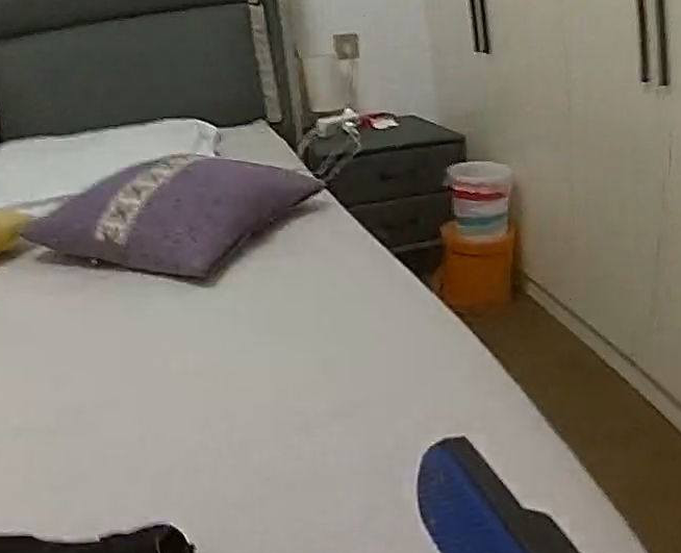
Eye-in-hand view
### white wardrobe visible? Answer in JSON.
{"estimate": true}

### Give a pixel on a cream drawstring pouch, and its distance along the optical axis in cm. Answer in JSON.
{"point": null, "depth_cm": null}

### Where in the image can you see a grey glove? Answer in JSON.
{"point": null}

### How far away from the viewer does the spot at (573,290) sit in cm? Answer in JSON.
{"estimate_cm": 175}

### At which pixel can you see a white bed, and how far away, in cm? Answer in JSON.
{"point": [154, 399], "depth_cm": 68}

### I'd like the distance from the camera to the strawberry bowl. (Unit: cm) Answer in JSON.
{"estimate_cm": null}

### Let me know the depth of the spot at (600,325). (Unit: cm) Answer in JSON.
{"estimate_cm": 165}

### How far away does the purple cushion sit from the point where this was shot in cm? Answer in JSON.
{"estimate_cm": 99}

